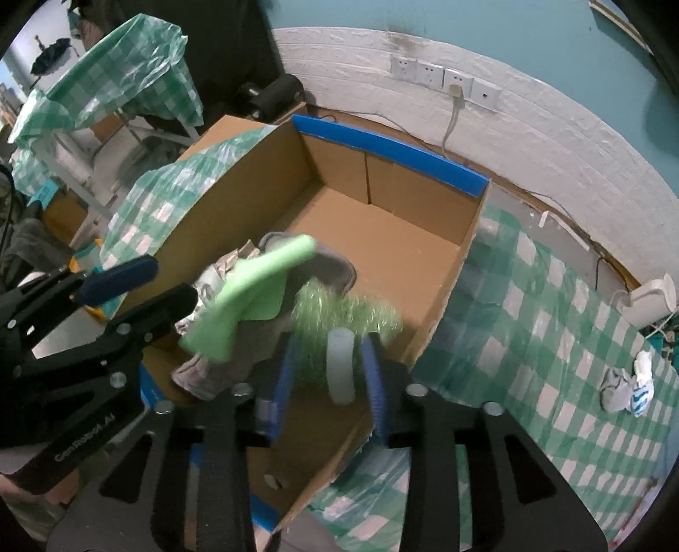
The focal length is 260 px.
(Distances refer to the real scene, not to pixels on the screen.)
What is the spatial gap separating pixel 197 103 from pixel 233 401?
70.1cm

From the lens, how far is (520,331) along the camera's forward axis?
0.218 metres

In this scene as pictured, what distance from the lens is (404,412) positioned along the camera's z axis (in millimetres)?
71

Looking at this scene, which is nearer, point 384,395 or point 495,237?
point 384,395

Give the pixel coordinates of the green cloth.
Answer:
(254, 292)

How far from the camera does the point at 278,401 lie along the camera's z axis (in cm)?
7.5

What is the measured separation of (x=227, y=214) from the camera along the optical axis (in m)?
0.260

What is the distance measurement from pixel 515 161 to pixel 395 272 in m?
0.694

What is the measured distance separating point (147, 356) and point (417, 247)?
0.313m

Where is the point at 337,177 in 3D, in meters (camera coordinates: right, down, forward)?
(0.011, -0.122, 0.313)

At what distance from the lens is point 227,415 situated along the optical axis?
64 mm

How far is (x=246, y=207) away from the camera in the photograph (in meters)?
0.279

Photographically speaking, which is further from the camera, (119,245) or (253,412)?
(119,245)

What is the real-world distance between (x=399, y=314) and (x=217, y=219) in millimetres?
213

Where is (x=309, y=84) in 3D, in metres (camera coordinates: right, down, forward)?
(-0.076, -0.774, 0.861)

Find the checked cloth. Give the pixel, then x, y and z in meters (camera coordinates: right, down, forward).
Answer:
(530, 339), at (0.218, 0.070, 0.215)

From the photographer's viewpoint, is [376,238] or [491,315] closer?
[491,315]

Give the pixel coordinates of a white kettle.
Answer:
(649, 301)

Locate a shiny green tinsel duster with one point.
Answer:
(339, 314)

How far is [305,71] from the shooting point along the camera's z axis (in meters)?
0.808

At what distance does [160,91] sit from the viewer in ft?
1.397
